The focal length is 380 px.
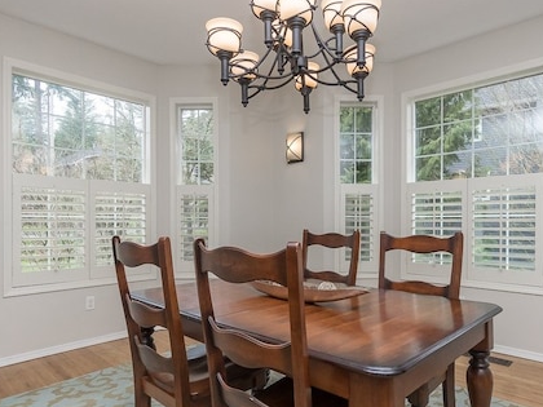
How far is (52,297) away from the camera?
3.36m

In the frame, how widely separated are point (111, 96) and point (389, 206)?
2927mm

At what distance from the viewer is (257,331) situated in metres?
1.31

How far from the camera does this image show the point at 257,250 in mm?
4257

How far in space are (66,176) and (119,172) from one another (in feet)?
1.56

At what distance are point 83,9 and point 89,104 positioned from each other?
34.3 inches

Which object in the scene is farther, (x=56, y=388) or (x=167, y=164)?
(x=167, y=164)

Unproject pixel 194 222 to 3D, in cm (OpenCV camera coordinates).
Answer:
(-80, 21, 405)

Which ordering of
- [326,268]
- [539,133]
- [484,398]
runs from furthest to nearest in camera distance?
[326,268] > [539,133] > [484,398]

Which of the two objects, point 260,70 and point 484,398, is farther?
point 260,70

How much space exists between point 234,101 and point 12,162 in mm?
2089

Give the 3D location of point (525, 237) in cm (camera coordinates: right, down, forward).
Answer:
(208, 28, 302)

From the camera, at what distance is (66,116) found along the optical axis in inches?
143

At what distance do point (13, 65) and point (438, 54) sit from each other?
3.67 meters

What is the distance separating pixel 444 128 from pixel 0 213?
3.89 meters

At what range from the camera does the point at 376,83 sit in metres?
3.89

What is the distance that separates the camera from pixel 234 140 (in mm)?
4157

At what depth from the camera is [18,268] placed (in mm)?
3216

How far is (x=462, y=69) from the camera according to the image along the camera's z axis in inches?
136

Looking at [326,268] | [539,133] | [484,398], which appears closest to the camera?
[484,398]

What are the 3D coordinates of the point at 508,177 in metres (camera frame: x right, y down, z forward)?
(1.99, -0.21, 3.14)

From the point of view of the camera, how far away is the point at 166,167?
13.3 ft

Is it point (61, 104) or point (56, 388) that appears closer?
point (56, 388)
